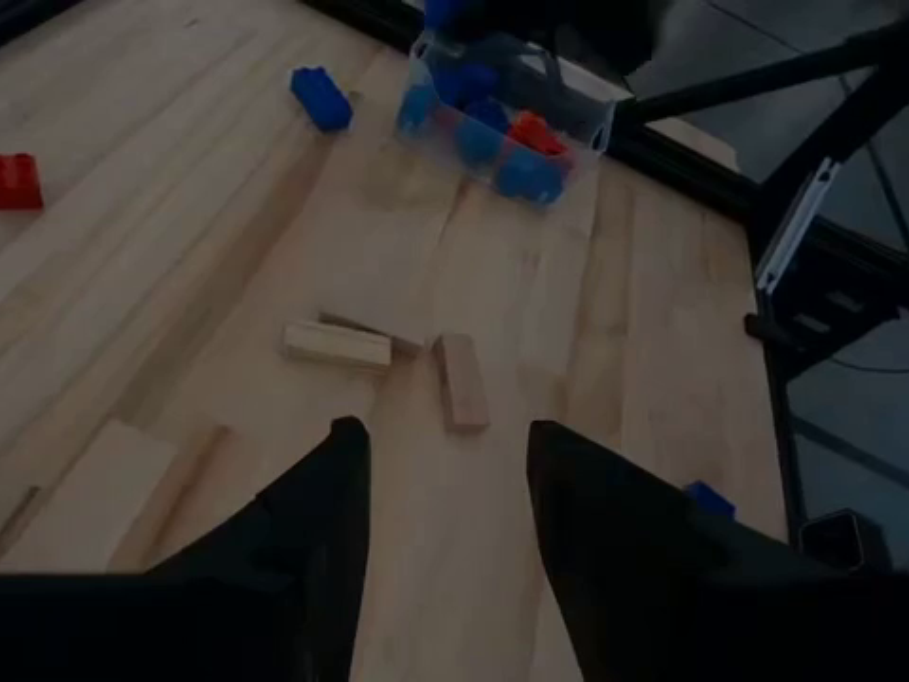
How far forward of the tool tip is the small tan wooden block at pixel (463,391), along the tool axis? roughly 11.5 inches
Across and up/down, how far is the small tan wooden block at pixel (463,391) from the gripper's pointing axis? right: 1.3 inches and down: 4.7 inches
